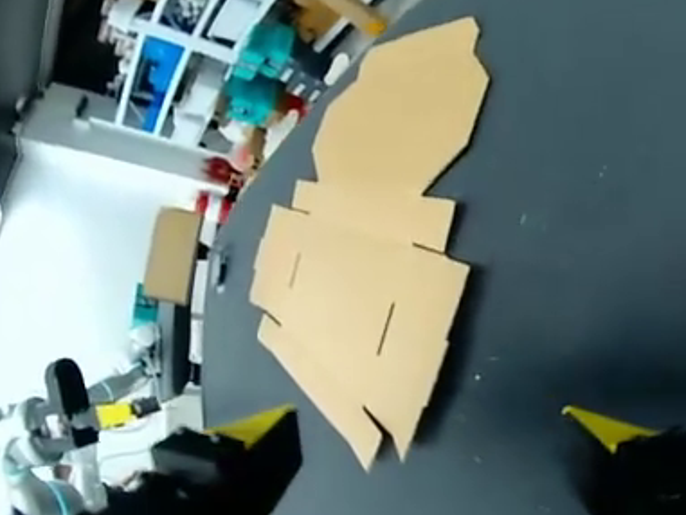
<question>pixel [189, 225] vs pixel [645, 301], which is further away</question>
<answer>Pixel [189, 225], I'd say.</answer>
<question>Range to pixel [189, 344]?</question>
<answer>About 135 cm.</answer>
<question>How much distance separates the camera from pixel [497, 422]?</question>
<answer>That's 19 cm.</answer>
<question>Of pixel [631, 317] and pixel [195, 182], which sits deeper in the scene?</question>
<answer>Pixel [195, 182] lies farther out.</answer>
